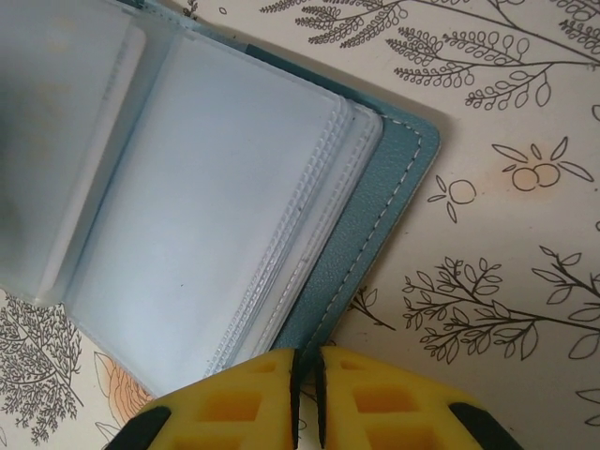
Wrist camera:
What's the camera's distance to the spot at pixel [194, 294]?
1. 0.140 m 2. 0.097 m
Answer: 2. 0.097 m
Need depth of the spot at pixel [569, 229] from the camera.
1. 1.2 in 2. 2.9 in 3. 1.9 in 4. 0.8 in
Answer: 2. 2.9 in
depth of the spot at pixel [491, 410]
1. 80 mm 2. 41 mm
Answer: 1. 80 mm
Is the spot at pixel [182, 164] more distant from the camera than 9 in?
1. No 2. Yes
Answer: 1. No
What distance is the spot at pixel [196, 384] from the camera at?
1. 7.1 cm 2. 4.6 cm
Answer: 1. 7.1 cm
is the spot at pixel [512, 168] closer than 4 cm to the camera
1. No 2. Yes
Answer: 1. No
